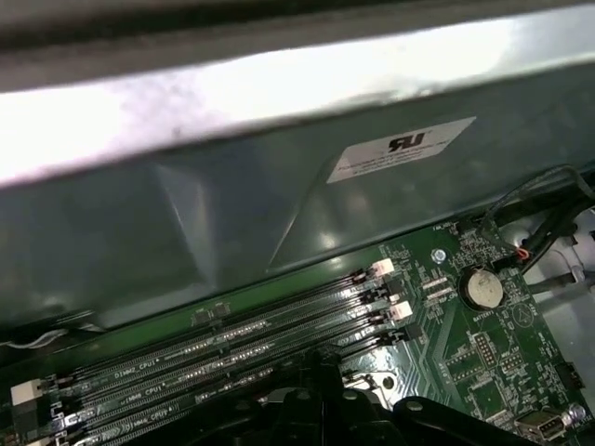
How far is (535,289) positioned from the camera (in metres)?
0.217

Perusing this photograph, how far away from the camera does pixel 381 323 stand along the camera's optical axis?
0.564ft

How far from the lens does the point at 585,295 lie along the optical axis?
221 mm

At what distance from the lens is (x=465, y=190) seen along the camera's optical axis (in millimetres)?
140

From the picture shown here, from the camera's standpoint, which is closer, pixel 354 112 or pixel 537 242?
pixel 354 112

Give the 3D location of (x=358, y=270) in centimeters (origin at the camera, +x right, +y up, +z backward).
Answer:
(3.0, -2.1, -18.0)

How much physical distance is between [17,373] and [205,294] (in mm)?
80

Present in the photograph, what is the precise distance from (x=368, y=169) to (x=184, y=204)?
4.1cm

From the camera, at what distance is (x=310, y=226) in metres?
0.111

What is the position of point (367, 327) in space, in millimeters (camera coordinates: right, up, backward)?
(34, -47, -174)

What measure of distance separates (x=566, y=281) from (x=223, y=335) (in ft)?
0.678

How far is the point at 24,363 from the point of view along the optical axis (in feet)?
0.484

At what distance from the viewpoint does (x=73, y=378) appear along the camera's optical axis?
0.481 feet

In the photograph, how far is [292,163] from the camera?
68mm

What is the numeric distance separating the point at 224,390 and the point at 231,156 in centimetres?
12.9

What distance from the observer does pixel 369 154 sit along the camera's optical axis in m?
0.075

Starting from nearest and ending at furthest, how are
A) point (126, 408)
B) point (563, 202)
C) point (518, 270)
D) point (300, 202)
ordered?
point (300, 202) → point (126, 408) → point (518, 270) → point (563, 202)

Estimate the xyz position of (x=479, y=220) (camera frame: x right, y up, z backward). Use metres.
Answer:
(0.103, 0.004, -0.207)

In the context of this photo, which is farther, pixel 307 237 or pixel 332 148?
pixel 307 237

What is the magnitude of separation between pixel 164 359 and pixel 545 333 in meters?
0.193

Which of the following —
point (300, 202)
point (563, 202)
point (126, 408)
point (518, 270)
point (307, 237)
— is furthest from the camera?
point (563, 202)

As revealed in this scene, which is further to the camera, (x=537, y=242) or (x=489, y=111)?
(x=537, y=242)
